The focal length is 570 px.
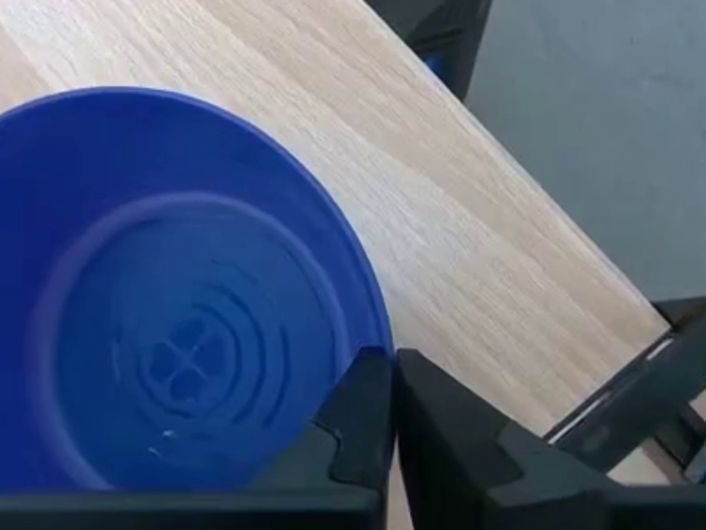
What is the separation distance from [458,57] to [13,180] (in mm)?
726

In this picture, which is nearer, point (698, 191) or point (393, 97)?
point (393, 97)

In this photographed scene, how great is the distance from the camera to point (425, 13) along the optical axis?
62.7 centimetres

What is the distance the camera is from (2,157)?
0.399ft

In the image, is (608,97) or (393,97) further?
(608,97)

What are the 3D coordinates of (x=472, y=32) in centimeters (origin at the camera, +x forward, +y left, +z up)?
(77.2, -16.0, 31.2)

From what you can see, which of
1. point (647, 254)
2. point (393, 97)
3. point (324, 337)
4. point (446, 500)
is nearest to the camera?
point (446, 500)

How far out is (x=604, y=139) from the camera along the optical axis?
45.85 inches

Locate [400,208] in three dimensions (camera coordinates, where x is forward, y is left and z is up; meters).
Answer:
(0.158, -0.013, 0.015)

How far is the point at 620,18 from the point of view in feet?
3.920

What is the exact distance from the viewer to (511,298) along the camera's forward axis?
152 millimetres

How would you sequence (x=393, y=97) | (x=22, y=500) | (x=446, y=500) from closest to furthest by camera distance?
1. (x=22, y=500)
2. (x=446, y=500)
3. (x=393, y=97)

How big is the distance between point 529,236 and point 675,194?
3.777ft

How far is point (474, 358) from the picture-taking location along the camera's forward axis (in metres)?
0.151

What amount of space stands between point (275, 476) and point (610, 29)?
135.4 cm

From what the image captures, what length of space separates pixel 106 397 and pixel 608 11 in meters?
1.332

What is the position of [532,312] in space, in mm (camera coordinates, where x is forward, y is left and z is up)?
(151, -47, -13)

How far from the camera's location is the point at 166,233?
0.145m

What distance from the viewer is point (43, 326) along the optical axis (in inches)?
5.67

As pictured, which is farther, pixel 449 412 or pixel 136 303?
pixel 136 303

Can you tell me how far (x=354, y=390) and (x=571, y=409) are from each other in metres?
0.084

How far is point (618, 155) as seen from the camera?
1.158 metres

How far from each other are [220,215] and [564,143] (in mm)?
1150
